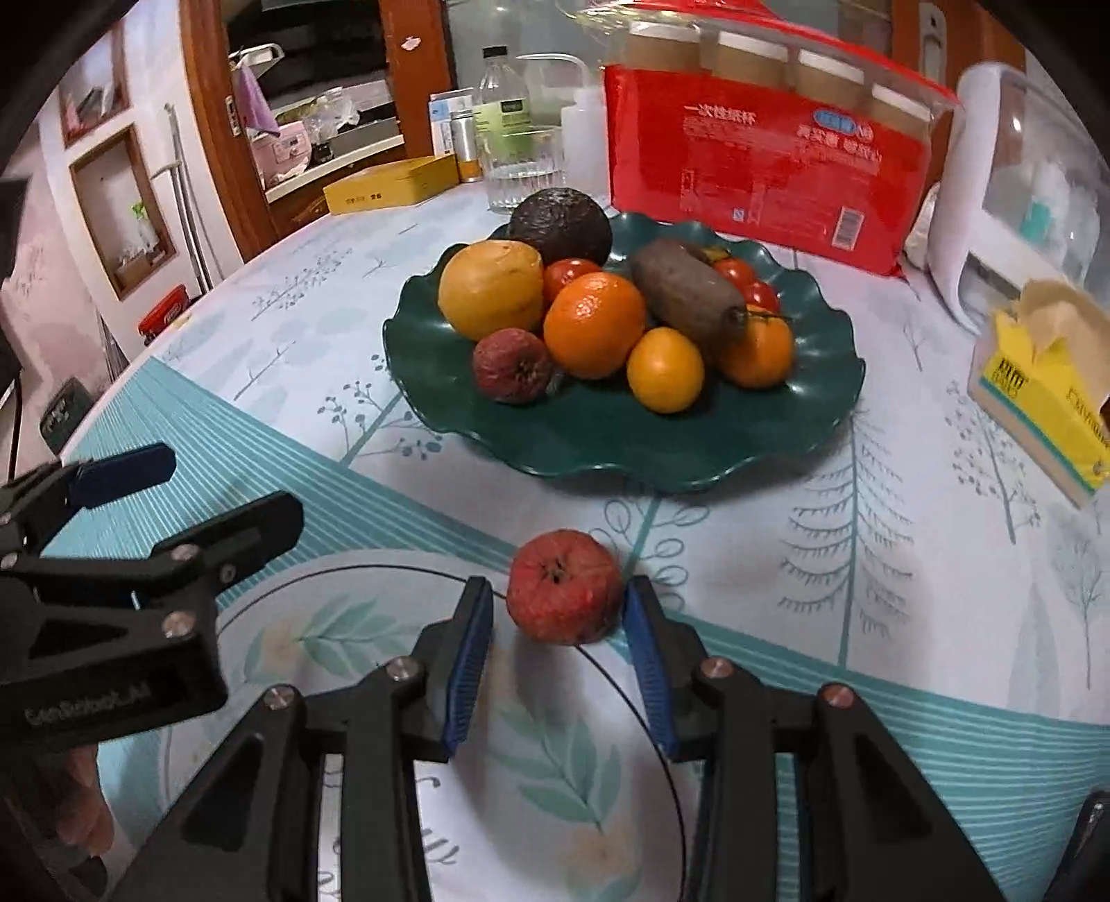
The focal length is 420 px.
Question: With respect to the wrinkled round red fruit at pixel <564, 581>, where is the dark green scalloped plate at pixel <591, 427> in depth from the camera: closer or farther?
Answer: farther

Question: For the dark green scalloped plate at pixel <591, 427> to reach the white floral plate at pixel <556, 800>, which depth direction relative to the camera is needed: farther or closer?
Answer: closer

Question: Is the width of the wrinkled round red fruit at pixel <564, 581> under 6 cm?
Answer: yes

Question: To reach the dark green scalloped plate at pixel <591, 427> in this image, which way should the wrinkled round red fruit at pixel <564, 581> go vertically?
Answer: up

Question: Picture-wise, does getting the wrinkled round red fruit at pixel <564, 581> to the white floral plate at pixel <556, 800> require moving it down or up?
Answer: down

